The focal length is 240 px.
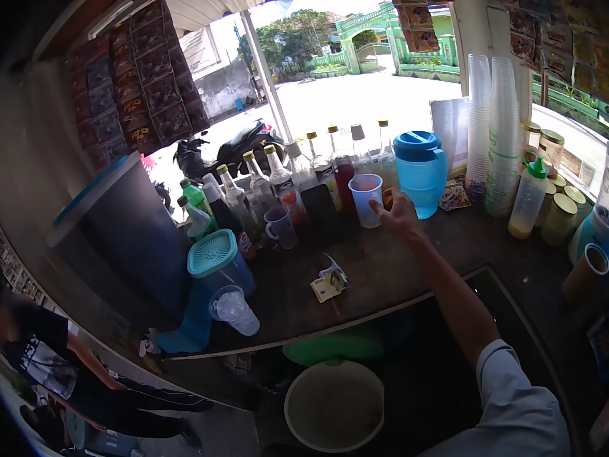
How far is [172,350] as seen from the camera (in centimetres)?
49.8

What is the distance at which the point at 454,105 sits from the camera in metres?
0.562

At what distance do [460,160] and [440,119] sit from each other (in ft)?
0.565

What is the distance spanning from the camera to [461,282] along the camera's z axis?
0.320 m

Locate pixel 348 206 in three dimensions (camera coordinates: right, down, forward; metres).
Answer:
(0.137, -0.070, 0.726)

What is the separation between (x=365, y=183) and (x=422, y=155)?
0.622 feet

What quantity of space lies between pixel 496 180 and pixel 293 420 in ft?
3.674

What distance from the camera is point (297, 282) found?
59.1cm

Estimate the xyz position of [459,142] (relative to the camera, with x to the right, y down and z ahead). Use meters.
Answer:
(0.506, -0.288, 0.613)

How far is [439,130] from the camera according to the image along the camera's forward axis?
0.591 meters

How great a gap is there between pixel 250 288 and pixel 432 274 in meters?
0.458

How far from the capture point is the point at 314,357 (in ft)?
2.312

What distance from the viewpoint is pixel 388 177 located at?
0.657 m

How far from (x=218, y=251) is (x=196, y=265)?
65mm

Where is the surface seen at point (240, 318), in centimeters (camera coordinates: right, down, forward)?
(-13.6, 18.8, 45.7)

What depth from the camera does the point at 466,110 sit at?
0.541 meters

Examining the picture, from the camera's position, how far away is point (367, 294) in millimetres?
497

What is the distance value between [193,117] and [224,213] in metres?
0.272
